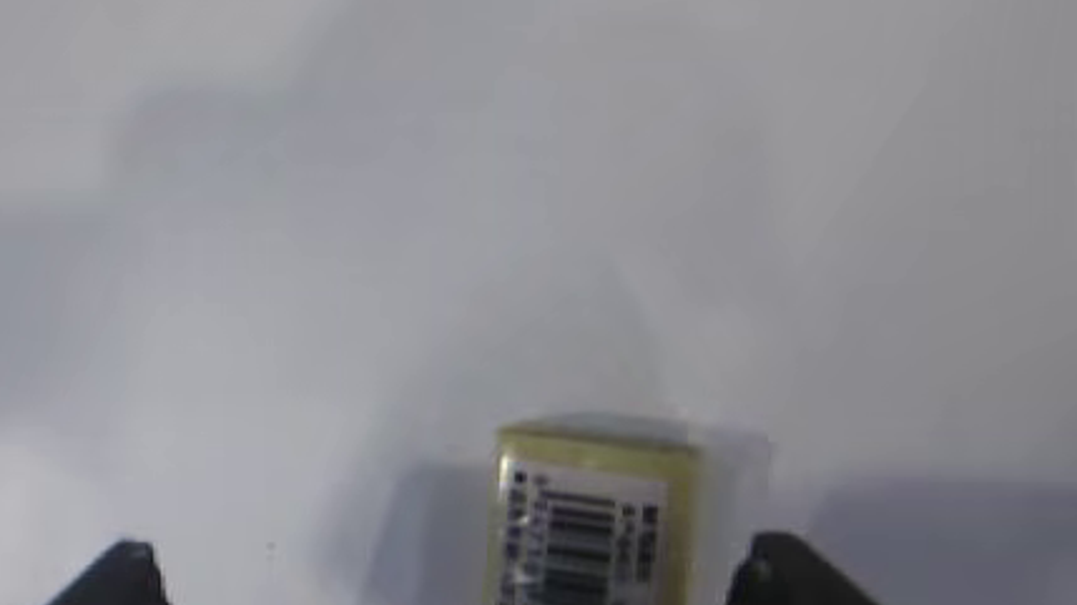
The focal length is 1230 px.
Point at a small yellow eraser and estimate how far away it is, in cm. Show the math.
Pixel: (583, 573)
Edges: (484, 576), (689, 595)
Size in the image = √((689 - 484)² + (595 - 576)²) = 206 px
Actual size ≈ 2.0 cm
Distance from the camera = focal length × actual size / size in the image = 1230 × 2.0 / 206 = 11.9 cm
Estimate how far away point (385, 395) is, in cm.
14.2
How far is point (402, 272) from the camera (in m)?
0.142
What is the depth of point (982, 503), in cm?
13.0
